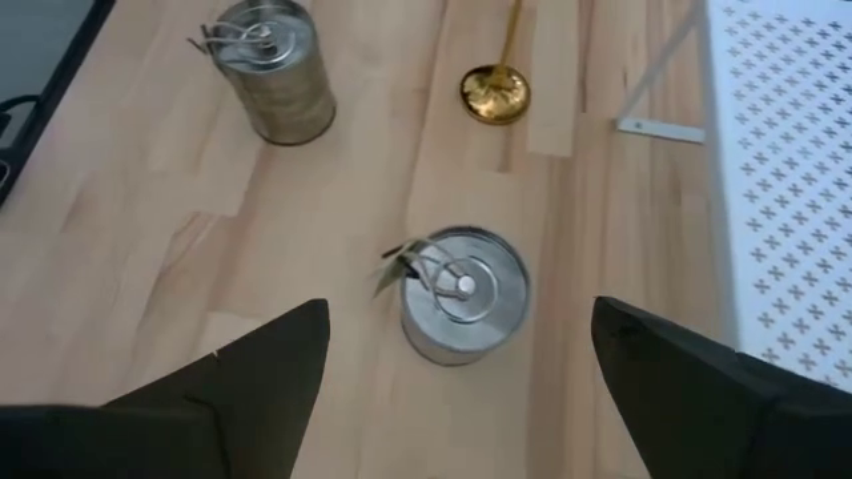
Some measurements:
1. Is the gold candle stick holder seen at 495,92 left or right of the robot hand?
Right, I think.
2. How far must you still advance to be level with the gold candle stick holder seen at 495,92? [millimetres]
The gold candle stick holder seen at 495,92 is 324 millimeters ahead.
3. Does the hand have to go higher or lower in its camera image to point at the gold candle stick holder seen at 495,92?
Needs to go up.
